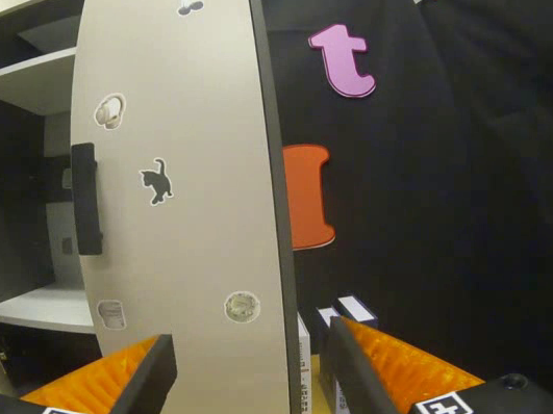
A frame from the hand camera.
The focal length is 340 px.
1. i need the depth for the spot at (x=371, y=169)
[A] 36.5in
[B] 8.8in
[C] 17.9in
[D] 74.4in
[A] 36.5in
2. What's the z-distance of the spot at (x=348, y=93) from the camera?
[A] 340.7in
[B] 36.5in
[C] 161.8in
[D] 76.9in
[B] 36.5in
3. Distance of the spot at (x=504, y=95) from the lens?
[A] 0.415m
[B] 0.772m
[B] 0.772m
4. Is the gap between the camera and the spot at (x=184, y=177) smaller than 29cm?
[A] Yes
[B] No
[B] No
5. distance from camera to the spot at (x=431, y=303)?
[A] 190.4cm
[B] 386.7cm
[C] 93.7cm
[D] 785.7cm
[C] 93.7cm
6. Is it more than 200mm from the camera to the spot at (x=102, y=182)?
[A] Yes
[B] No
[A] Yes
